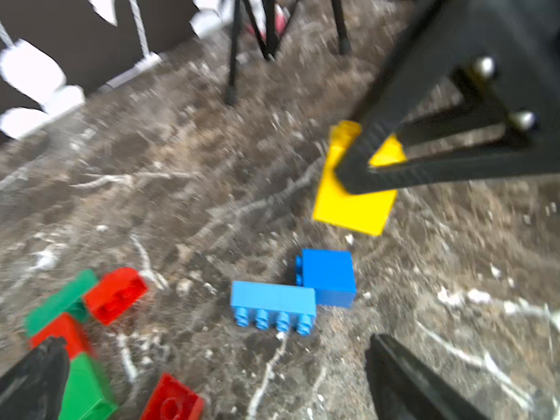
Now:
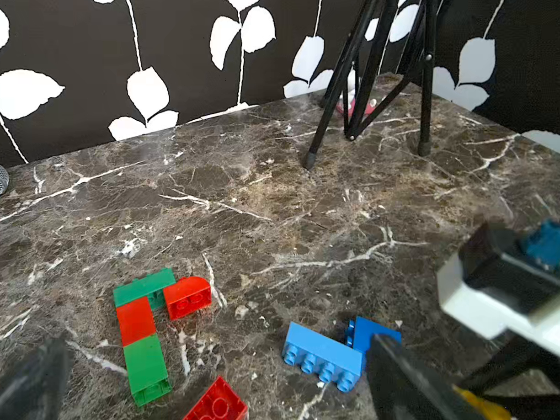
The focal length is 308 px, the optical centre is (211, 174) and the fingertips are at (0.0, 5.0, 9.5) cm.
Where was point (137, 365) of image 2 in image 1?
[68, 395]
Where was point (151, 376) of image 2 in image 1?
[83, 404]
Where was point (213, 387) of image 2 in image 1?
[160, 388]
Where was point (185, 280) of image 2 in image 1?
[110, 275]
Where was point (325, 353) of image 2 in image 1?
[275, 304]
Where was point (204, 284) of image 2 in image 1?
[132, 272]
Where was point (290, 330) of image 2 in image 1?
[233, 292]
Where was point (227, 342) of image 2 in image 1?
[173, 327]
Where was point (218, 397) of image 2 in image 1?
[167, 398]
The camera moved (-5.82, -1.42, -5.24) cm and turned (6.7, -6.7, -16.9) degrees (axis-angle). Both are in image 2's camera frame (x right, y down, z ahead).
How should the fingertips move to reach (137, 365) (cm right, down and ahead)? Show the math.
Same point in image 1: (68, 395)
Lens distortion: small
With the camera's turn undone = (68, 395) rotated by (-6.7, 6.7, 16.9) degrees = (36, 389)
Parallax in x = 36 - 137 = -101 px
Pixels from centre = 36 - 211 = -175 px
Depth = (focal length * move right - pixels from centre * move ahead) / parallax = (308 * (-5.82) - (-175) * (-5.24)) / (-101) = (-1792.56 - 917) / (-101) = -2709.56 / (-101) = 26.8 cm
Right of the camera ≈ -6.4 cm
Down from the camera ≈ 15.6 cm
From the fingertips = (right, down, depth) - fingertips = (-6.4, 15.6, 26.8) - (0.0, 5.0, 9.5) = (-6.4, 10.6, 17.3) cm
Would closing now pinch that exact spot? no
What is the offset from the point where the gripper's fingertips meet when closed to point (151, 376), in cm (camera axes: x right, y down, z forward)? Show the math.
Same point in image 1: (83, 404)
Lens distortion: small
With the camera's turn undone = (83, 404) rotated by (-6.7, 6.7, 16.9) degrees = (46, 404)
Parallax in x = 46 - 151 = -105 px
Pixels from centre = 46 - 211 = -165 px
Depth = (focal length * move right - pixels from centre * move ahead) / parallax = (308 * (-5.82) - (-165) * (-5.24)) / (-105) = (-1792.56 - 864.6) / (-105) = -2657.16 / (-105) = 25.3 cm
Right of the camera ≈ -5.0 cm
Down from the camera ≈ 15.6 cm
From the fingertips = (right, down, depth) - fingertips = (-5.0, 15.6, 25.3) - (0.0, 5.0, 9.5) = (-5.0, 10.6, 15.8) cm
Would closing now pinch that exact spot? no
